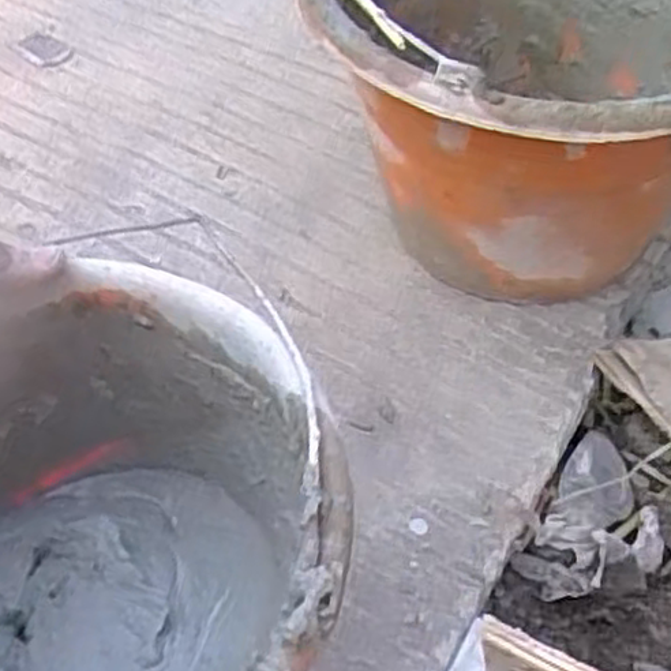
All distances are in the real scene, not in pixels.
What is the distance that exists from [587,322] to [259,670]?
360 mm

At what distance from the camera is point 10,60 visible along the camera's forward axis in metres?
0.785

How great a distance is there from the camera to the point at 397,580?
49.2cm

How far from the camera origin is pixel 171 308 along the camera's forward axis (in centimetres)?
41.5

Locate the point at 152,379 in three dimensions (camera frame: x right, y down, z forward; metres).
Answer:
(-0.087, 0.021, 0.449)

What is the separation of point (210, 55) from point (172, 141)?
0.113 meters

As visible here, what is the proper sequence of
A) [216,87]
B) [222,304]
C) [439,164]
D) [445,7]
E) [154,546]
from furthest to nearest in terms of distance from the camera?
[216,87]
[445,7]
[439,164]
[154,546]
[222,304]

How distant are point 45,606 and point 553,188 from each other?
327 mm

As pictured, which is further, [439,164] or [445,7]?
[445,7]

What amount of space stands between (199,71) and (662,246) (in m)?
0.403

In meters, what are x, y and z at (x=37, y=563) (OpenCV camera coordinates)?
(-0.139, 0.107, 0.447)

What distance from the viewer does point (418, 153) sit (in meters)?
0.525

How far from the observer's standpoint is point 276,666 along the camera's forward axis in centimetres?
31.4

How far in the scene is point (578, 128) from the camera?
431 millimetres

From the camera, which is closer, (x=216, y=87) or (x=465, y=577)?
(x=465, y=577)

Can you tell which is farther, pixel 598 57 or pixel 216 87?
pixel 216 87

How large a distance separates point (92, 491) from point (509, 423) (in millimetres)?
239

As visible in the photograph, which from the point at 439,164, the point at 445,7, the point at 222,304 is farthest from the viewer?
the point at 445,7

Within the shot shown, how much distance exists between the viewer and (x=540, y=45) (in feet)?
2.153

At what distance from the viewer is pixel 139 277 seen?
1.358ft

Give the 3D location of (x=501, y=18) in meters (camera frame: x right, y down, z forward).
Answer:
(0.118, -0.226, 0.643)

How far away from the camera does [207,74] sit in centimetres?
77.0

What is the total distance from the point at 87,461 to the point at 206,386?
10.7cm
